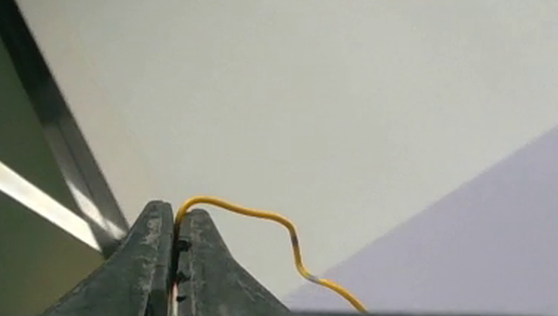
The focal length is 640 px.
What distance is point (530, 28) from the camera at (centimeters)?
It's about 93.7cm away.
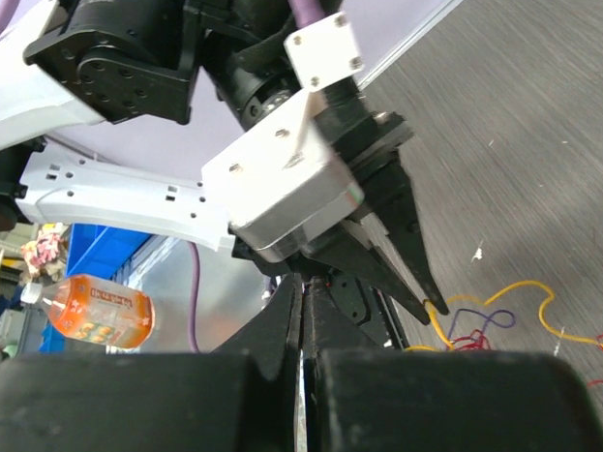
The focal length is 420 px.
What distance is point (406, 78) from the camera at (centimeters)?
It's about 55.3cm away.
